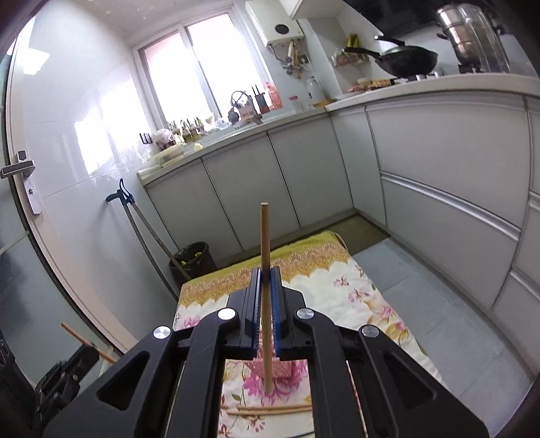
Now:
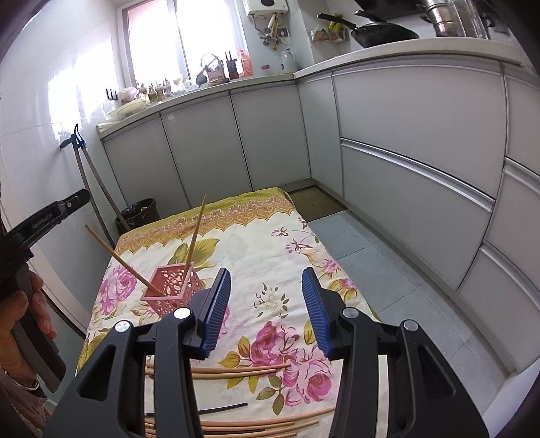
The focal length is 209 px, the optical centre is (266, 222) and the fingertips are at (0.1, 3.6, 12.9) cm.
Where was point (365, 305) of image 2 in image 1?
[414, 343]
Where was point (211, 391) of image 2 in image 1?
[289, 424]
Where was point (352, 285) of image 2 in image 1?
[404, 326]
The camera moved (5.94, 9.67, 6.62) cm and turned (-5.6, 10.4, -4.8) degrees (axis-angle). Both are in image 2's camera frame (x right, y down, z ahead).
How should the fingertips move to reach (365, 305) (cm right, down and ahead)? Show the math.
Same point in image 1: (414, 343)
Lens distortion: too large to triangulate
Depth by eye ~ 28.4 cm
Right of the camera ~ 15.6 cm
Down from the camera ~ 13.2 cm
Offset = (right, down, depth) - fingertips = (15.6, 13.2, 28.4) - (0.1, 3.6, 12.9) = (15.5, 9.6, 15.5) cm
Would the fingertips close on that exact spot? no
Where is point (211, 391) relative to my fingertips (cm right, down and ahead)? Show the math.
Same point in image 1: (289, 424)
Lens distortion: too large to triangulate
Depth by eye ~ 21.0 cm
Right of the camera ~ -7.7 cm
Down from the camera ~ 23.5 cm
Offset = (right, down, depth) - fingertips = (-7.7, 23.5, 21.0) - (0.1, 3.6, 12.9) = (-7.8, 19.9, 8.1) cm
Would the fingertips close on that exact spot? no
